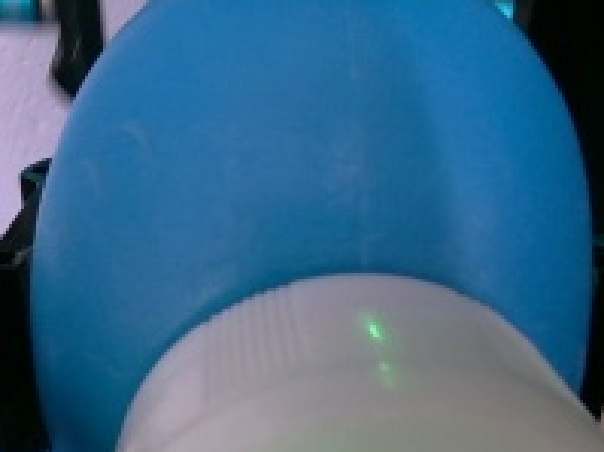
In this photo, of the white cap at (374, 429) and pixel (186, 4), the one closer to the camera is the white cap at (374, 429).
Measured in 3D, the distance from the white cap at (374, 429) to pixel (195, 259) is 0.031 m.
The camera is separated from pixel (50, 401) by 0.086 m.
